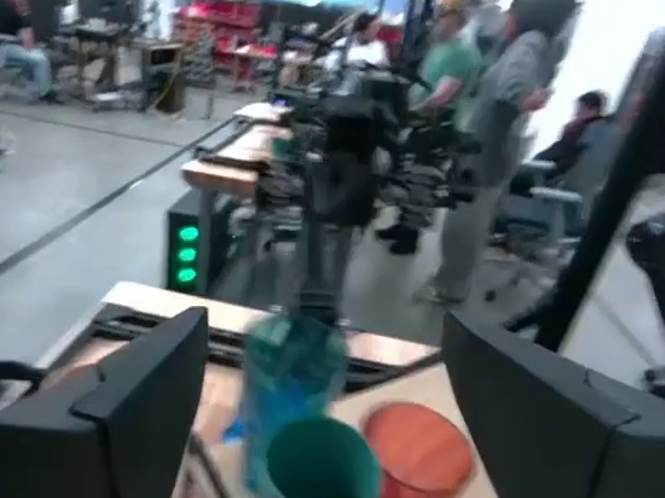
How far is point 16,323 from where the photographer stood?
196.4 centimetres

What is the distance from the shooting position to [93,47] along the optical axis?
5.16 metres

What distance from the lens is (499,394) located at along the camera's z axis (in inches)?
3.36

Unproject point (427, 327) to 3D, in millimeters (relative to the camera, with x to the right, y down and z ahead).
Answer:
(489, 412, 2451)

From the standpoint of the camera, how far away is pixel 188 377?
88 mm

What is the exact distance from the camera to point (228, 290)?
2.29m

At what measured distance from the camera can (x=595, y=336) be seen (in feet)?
9.00

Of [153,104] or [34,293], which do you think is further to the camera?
[153,104]

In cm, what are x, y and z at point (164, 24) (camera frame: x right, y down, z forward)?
(-192.4, -256.4, 510.2)

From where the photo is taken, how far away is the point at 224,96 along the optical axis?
18.235 ft

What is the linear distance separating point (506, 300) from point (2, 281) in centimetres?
277.0

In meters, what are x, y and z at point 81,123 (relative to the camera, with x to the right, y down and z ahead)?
(-2.826, -1.422, 4.949)

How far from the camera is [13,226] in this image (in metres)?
2.71

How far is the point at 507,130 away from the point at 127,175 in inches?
119.69

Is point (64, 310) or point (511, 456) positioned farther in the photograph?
point (64, 310)

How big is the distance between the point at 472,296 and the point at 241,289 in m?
1.35

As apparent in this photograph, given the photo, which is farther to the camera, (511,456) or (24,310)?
(24,310)

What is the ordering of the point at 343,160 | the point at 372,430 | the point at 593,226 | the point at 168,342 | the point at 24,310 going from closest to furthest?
1. the point at 168,342
2. the point at 372,430
3. the point at 343,160
4. the point at 593,226
5. the point at 24,310

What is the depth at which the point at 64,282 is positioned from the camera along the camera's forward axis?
2.32m

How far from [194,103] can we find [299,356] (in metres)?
5.82

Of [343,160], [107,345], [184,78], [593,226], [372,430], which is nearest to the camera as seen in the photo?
[372,430]

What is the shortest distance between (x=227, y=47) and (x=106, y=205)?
2.88m

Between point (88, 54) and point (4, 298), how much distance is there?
4.21m
